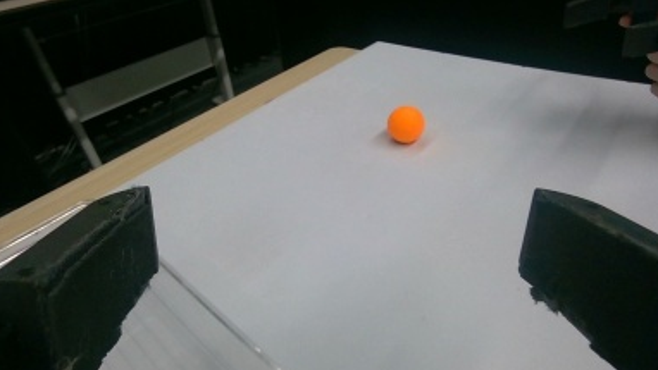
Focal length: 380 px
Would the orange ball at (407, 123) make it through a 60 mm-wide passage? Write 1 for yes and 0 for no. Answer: 1
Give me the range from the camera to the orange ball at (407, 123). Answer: about 401 mm
